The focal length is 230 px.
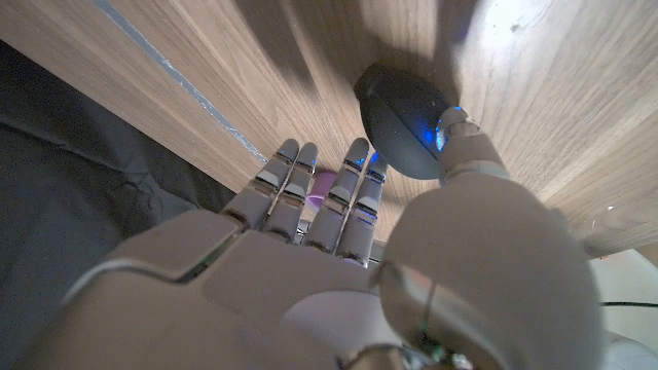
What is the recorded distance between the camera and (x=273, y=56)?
0.17 metres

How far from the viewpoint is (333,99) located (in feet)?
0.64

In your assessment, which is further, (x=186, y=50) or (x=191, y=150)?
(x=191, y=150)

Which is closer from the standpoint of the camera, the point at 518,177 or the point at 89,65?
the point at 518,177

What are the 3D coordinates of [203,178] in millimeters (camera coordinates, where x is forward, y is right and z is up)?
(571, -325, 34)

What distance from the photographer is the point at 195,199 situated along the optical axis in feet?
1.84

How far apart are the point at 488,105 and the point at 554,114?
0.124 ft

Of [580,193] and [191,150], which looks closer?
[580,193]

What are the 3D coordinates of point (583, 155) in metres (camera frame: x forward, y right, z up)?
(0.165, 0.181, 0.025)

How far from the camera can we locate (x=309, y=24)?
0.467 feet

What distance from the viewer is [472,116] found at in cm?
16.6

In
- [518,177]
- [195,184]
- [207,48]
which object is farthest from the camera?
[195,184]

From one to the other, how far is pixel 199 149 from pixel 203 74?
236mm

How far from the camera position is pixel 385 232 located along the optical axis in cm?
53.7

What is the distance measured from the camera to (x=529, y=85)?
13.3 centimetres

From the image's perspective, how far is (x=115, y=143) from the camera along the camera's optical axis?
16.30 inches

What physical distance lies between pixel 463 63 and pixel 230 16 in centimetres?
15.3

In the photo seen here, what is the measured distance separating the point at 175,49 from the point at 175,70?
0.03 m

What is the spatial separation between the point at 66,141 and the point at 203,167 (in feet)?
0.68

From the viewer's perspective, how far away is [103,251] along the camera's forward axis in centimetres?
41.8

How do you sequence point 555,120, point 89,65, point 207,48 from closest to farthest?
point 555,120 → point 207,48 → point 89,65

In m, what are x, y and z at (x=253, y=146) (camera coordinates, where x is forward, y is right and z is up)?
(0.333, -0.116, 0.063)

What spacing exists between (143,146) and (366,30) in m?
0.50
